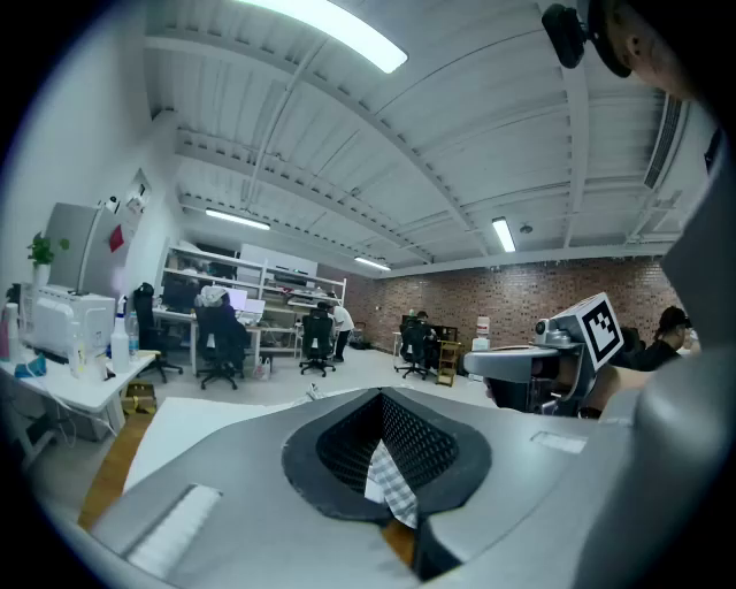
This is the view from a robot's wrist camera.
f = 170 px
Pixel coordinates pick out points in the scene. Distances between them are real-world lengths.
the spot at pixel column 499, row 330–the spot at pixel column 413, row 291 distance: 2.45m
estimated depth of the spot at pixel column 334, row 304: 4.46m
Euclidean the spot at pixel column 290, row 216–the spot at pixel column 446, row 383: 4.38m
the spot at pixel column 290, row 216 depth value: 3.16m
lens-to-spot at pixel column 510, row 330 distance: 2.98m
